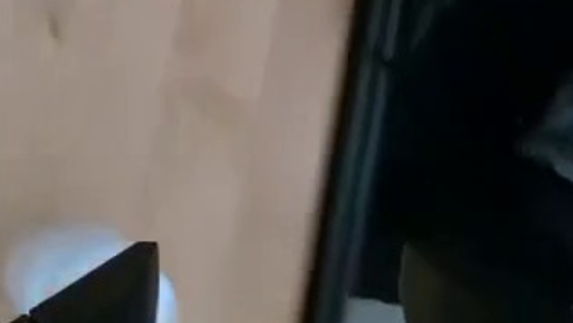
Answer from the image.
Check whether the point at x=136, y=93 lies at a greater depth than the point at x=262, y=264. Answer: No.
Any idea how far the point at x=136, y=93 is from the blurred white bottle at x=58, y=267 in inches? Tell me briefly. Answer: It's about 3.0 in.
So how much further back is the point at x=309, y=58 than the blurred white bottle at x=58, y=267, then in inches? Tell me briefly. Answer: Depth difference is 3.1 in.
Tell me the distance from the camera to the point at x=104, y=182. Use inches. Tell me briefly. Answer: Maybe 9.0 in.
